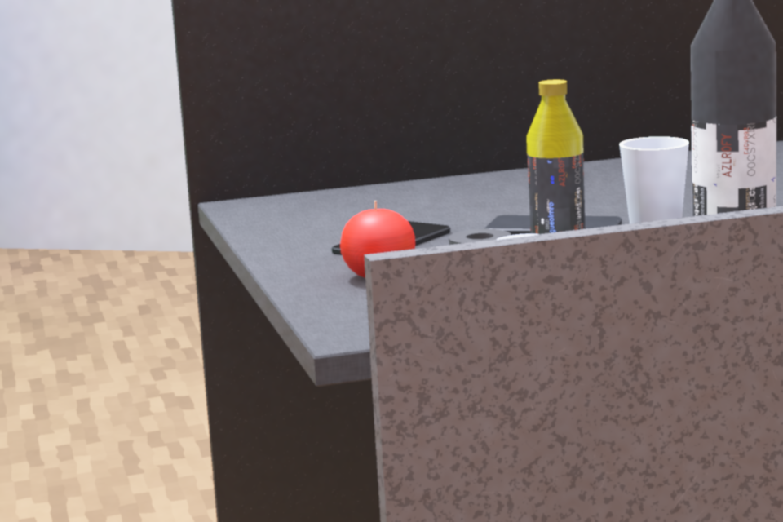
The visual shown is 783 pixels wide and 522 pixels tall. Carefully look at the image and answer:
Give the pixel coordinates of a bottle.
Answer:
(555, 165)

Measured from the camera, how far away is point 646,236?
51.20 inches

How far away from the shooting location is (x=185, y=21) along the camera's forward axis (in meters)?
2.23

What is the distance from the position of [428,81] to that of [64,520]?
127.0 centimetres

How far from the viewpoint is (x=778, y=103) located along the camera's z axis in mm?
2472

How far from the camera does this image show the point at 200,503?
10.443 ft

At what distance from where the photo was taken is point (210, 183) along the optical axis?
228.6 cm

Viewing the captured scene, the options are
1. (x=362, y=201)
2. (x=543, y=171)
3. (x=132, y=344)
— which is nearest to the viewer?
(x=543, y=171)

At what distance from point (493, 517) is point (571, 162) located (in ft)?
2.03

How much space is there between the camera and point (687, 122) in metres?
2.44

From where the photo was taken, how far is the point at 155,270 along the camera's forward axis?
498.0 centimetres

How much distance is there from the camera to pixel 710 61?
68.99 inches

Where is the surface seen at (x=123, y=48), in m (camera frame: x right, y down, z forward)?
(-0.805, -0.638, 5.084)

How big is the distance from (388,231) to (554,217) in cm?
19.1

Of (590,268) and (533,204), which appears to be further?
(533,204)

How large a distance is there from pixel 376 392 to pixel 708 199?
63.9 centimetres

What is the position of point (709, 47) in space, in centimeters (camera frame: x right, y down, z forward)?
(32.9, -22.1, 175.1)
